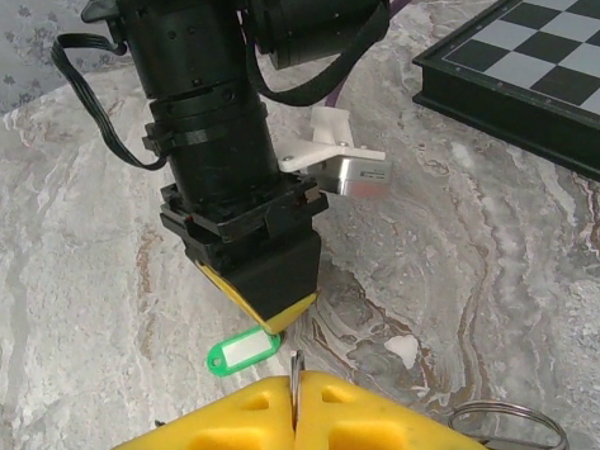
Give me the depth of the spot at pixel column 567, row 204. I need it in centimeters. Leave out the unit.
35.1
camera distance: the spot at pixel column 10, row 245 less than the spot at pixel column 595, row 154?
No
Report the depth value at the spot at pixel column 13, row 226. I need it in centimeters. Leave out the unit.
43.5
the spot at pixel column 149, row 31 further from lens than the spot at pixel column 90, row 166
No
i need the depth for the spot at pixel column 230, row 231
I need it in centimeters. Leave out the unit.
22.9
